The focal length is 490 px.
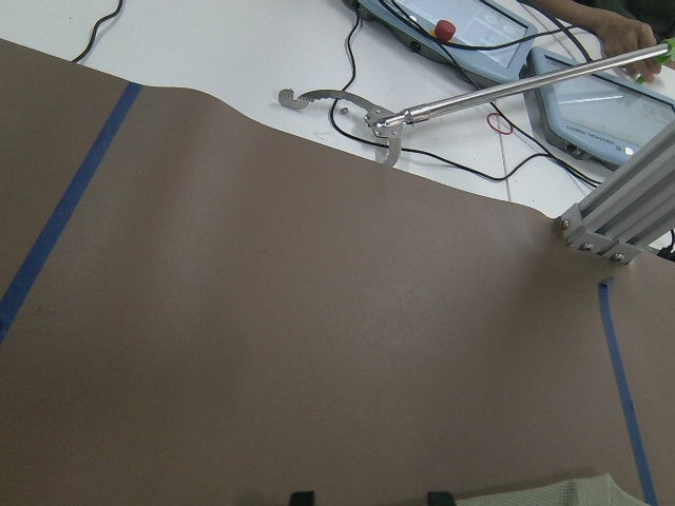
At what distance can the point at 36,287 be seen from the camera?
261 mm

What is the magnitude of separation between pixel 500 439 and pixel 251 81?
18.21 inches

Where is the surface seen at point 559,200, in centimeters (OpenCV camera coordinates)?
(28.9, -7.2, 64.1)

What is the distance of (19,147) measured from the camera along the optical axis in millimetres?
303

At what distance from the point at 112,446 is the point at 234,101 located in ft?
1.340

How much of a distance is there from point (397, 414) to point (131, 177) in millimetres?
224

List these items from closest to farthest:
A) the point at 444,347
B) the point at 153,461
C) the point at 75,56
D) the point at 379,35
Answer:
the point at 153,461 → the point at 444,347 → the point at 75,56 → the point at 379,35

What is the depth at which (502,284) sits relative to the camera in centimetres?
37.5

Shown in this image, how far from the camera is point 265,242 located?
0.325 meters

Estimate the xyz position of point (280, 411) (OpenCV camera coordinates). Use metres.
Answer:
(-0.032, 0.085, 0.268)

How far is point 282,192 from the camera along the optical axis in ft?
1.159

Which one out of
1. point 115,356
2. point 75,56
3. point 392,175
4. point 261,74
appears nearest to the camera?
point 115,356

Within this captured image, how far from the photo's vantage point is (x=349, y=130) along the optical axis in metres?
0.581

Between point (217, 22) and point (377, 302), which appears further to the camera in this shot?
point (217, 22)

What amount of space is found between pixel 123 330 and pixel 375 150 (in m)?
0.386

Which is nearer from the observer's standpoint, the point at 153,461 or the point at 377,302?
the point at 153,461

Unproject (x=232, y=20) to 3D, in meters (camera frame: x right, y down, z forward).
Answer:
(-0.134, -0.299, 0.622)

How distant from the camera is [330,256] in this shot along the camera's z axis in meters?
0.336

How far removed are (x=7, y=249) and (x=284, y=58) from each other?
44.1 cm

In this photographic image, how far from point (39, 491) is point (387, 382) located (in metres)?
0.184

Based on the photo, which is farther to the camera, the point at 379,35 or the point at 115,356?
the point at 379,35

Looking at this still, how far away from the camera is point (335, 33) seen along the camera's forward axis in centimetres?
68.5

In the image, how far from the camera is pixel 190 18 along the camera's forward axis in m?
0.597
